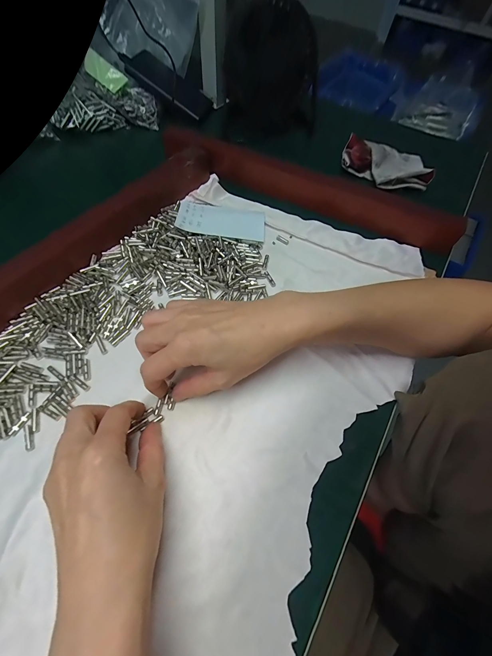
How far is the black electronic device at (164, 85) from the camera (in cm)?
45.1
